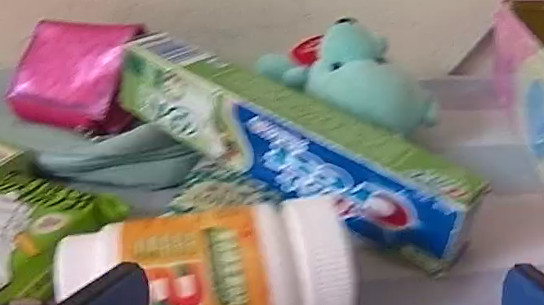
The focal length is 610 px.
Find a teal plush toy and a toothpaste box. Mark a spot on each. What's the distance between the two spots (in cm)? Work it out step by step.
Teal plush toy: at (349, 73), depth ≈ 35.7 cm
Toothpaste box: at (403, 198), depth ≈ 25.6 cm
Difference in the image plane ≈ 6.5 cm
Depth difference = 35.7 − 25.6 = 10.1 cm
Total distance = √(difference in the image plane² + depth difference²) = √(6.5² + 10.1²) = 12.0 cm
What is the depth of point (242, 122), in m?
0.29
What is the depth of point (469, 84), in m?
0.48
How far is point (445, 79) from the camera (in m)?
0.49
